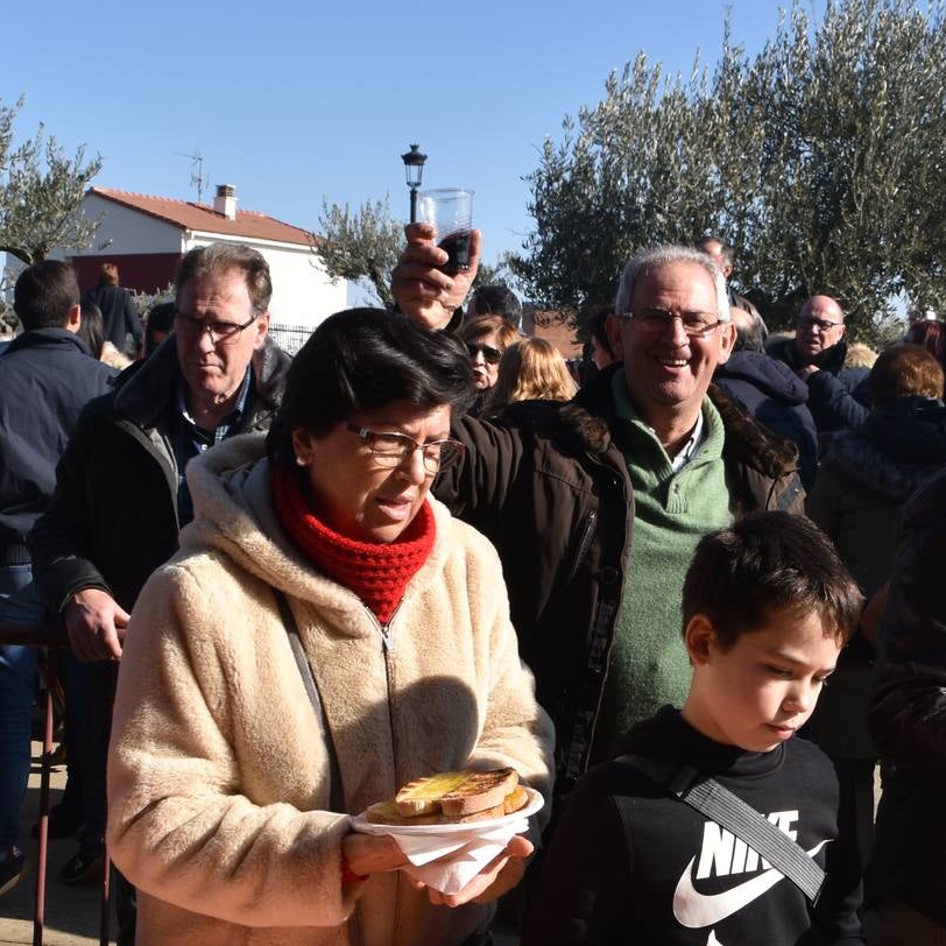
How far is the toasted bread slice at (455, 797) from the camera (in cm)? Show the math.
Opposite edges: (393, 801), (519, 786)
Actual span ≈ 19.1 cm
Apparent span = √((519 − 393)² + (801 − 786)²) = 127 px
Focal length ≈ 1540 px
Depth = focal length × actual span / apparent span = 1540 × 19.1 / 127 = 231.6 cm
